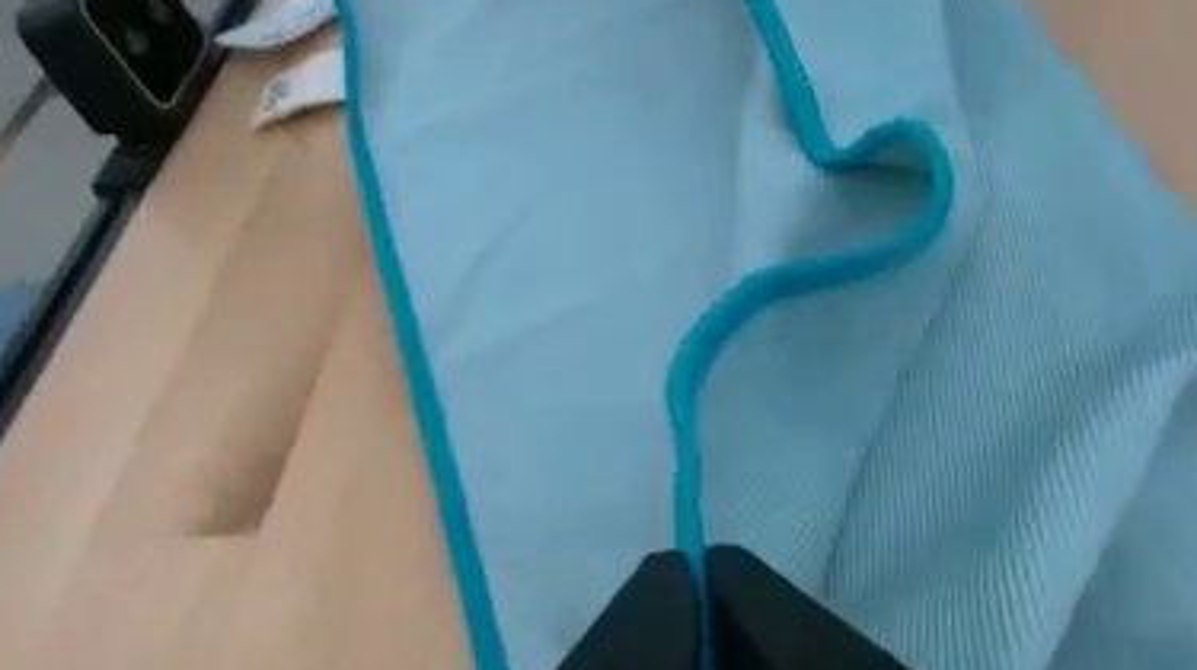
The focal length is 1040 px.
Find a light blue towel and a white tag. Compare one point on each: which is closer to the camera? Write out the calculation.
Light blue towel: pixel (831, 323), depth: about 20.3 cm
White tag: pixel (308, 87), depth: about 33.3 cm
Comparison: 20.3 < 33.3
Answer: light blue towel
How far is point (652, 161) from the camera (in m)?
0.26
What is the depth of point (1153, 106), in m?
0.23
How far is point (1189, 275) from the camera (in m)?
0.19
